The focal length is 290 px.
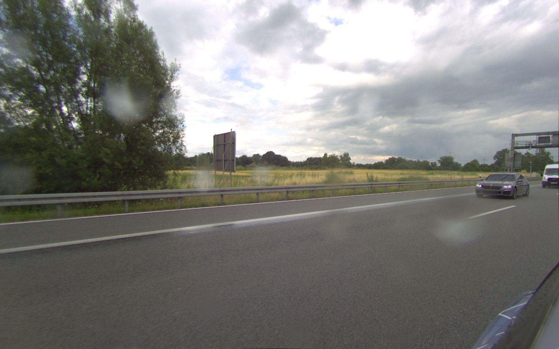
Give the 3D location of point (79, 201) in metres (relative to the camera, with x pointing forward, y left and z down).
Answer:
(9.84, 6.68, 0.99)

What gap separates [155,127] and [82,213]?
5.08 m

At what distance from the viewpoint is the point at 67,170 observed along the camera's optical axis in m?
11.7

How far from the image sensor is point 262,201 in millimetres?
14751

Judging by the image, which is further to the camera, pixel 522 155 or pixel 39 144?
pixel 522 155

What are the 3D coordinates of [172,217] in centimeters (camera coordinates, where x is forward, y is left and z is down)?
(916, 328, 141)

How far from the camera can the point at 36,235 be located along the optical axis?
667 centimetres

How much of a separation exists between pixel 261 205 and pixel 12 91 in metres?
10.1

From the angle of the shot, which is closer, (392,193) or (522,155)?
(392,193)

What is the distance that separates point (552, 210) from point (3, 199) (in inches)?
747

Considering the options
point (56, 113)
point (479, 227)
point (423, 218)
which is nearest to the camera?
point (479, 227)

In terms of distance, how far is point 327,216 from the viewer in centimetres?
942

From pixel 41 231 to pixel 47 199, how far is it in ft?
9.65

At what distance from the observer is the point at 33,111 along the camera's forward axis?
10.6 meters

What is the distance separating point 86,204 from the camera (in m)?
12.2

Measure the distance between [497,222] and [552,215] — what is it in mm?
2942

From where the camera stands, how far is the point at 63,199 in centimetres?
960

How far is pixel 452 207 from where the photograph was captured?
12.3m

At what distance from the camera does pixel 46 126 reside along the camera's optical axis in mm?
11010

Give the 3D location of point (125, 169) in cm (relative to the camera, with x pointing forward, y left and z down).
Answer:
(1330, 691, -5)

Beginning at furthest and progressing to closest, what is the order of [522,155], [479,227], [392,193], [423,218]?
[522,155]
[392,193]
[423,218]
[479,227]

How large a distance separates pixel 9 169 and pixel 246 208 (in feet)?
31.6

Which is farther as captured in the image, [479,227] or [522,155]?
[522,155]
